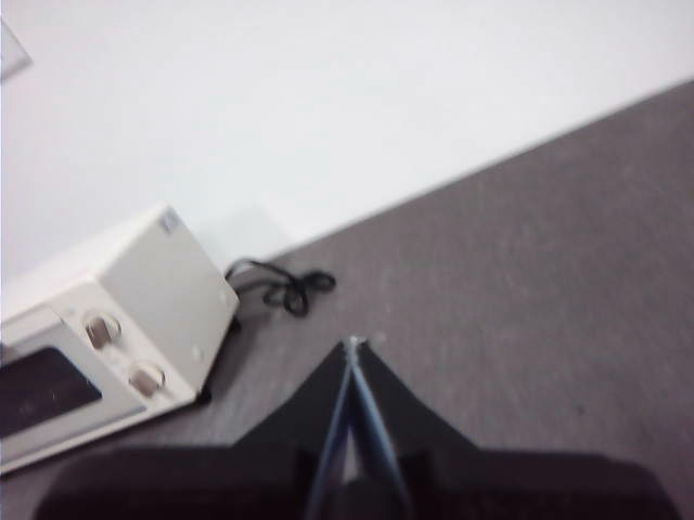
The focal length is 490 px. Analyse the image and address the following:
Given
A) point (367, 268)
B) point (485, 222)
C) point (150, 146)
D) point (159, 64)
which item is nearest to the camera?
point (485, 222)

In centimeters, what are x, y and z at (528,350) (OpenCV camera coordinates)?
(14.9, 7.9, 42.2)

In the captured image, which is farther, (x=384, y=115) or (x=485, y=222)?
(x=384, y=115)

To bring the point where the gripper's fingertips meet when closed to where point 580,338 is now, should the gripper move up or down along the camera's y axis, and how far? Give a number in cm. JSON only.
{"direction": "down", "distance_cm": 4.1}

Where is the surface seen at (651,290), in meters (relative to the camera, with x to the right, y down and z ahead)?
(0.249, 0.027, 0.414)

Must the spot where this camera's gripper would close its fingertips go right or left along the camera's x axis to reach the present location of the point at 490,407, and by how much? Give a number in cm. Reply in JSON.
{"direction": "right", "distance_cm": 10.7}

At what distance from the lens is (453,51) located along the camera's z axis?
0.719 metres

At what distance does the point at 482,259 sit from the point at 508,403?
0.222 metres

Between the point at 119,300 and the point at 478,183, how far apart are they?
52.6cm

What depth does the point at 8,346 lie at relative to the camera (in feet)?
1.681

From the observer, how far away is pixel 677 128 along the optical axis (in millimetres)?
614

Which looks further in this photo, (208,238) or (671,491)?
(208,238)

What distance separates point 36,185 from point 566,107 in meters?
0.878

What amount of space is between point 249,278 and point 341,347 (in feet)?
2.473

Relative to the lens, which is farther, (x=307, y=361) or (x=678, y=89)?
(x=678, y=89)

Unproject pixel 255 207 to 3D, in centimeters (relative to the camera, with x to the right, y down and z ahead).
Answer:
(-17.6, -8.9, 85.6)

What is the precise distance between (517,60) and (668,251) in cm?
40.0

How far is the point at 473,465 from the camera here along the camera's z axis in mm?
56

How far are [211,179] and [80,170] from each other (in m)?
0.218

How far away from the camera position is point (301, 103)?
76.7 cm

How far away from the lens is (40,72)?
2.460ft

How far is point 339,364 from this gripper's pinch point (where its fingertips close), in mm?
23

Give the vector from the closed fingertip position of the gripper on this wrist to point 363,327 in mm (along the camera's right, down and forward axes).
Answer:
(9, 55, 433)

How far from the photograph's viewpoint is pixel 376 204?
849mm

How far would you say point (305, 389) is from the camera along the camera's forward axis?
100mm

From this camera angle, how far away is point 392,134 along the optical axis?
78.7 centimetres

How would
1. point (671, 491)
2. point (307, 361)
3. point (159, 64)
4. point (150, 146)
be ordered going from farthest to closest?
point (150, 146)
point (159, 64)
point (307, 361)
point (671, 491)
